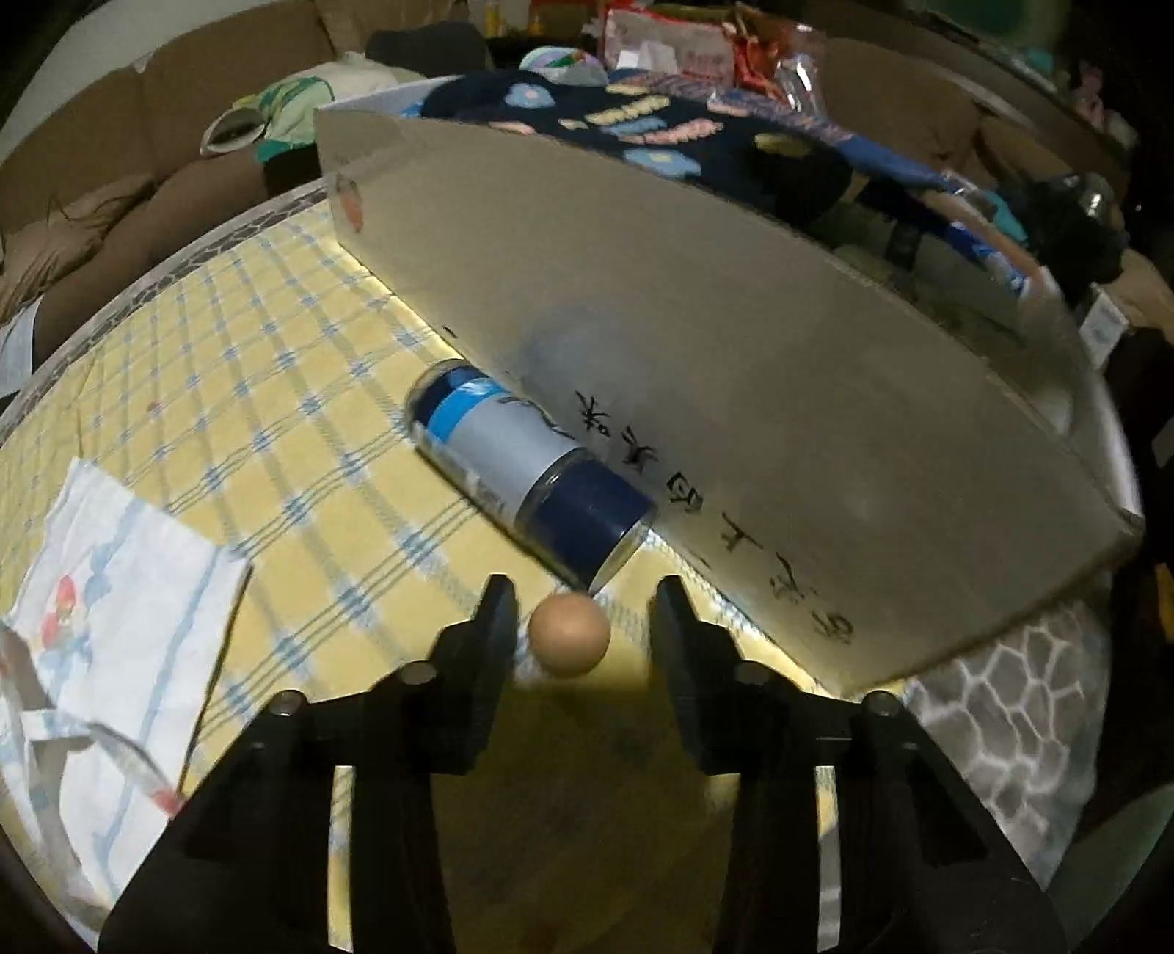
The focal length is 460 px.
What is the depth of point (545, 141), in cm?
8.4
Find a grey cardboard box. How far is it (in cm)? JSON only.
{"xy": [734, 412], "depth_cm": 9.5}
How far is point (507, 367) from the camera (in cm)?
17.0
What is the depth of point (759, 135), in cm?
11.9
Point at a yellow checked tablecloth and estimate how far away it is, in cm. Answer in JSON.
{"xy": [243, 412], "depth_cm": 17.2}
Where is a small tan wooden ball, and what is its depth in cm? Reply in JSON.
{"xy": [569, 633], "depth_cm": 11.7}
